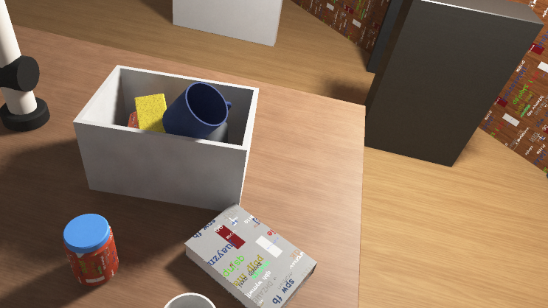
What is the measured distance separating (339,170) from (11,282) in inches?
26.43

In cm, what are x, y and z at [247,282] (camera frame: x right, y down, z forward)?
(-4.3, 20.7, 61.2)

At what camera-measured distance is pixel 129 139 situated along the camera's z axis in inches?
25.47

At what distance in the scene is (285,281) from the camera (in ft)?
2.048

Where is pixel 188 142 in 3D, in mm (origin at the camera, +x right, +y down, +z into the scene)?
(-145, -19, 642)

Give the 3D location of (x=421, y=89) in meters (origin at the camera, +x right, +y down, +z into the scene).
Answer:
(0.777, -0.341, 2.068)

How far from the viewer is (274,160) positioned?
0.890m

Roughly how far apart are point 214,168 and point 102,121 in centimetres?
25.2

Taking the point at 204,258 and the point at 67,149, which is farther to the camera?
the point at 67,149

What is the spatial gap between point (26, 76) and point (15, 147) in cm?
15.6

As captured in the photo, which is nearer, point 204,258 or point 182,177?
point 204,258

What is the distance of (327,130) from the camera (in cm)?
100.7

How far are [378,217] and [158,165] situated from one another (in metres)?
1.503

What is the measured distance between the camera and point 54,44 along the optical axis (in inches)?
44.22

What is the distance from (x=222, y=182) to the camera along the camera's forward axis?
0.700 m

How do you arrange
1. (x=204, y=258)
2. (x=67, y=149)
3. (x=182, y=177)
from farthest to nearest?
(x=67, y=149), (x=182, y=177), (x=204, y=258)

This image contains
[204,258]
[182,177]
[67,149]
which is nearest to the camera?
[204,258]

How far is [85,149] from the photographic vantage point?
0.670m

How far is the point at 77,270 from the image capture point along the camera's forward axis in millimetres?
566

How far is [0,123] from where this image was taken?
33.03 inches

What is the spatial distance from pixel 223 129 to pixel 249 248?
9.35 inches

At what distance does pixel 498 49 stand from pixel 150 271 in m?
1.899
